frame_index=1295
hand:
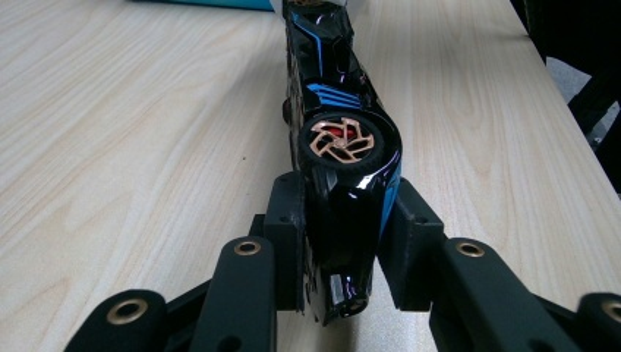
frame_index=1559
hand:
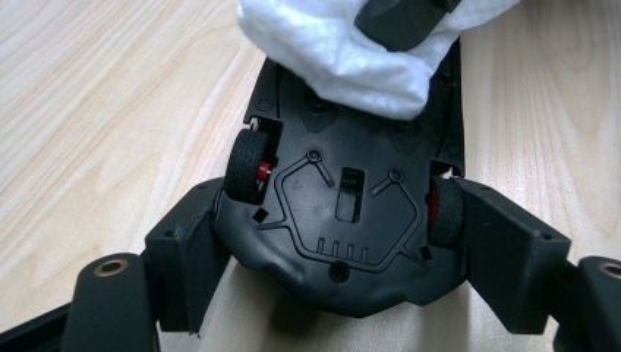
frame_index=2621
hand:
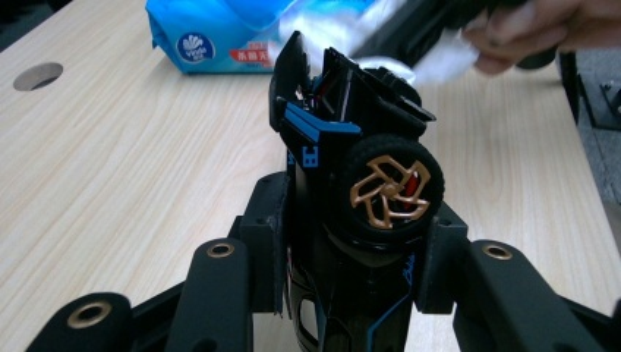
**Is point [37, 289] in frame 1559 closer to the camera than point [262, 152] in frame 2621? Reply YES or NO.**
YES.

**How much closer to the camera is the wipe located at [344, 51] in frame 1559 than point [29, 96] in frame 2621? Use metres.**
0.239 m.

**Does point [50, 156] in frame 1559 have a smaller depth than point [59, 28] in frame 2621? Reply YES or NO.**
YES.

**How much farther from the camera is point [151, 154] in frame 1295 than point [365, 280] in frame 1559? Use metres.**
0.091 m.

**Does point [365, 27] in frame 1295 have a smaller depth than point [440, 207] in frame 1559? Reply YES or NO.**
NO.

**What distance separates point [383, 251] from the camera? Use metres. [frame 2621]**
~0.075 m.

